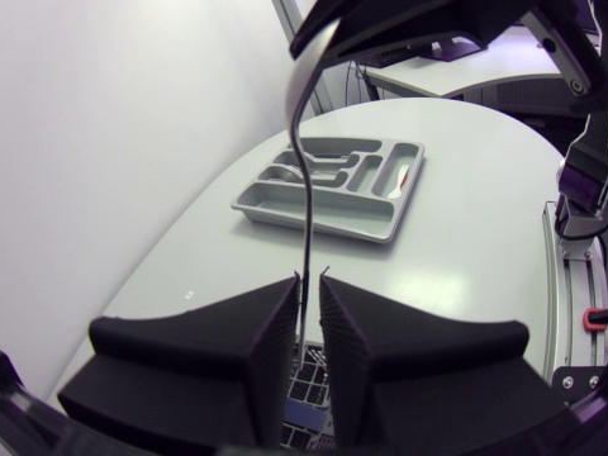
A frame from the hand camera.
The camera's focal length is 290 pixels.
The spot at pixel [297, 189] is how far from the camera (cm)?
The spot at pixel [297, 189] sits about 59.1 cm away.

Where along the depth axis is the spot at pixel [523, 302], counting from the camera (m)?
Its depth is about 0.298 m.

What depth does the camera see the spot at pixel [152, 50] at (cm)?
62.8 cm, roughly.

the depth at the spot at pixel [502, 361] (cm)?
It's 3.8 cm away.

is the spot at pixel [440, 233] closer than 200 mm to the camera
Nope.

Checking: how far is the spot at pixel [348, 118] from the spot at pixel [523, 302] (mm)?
It's about 747 mm.

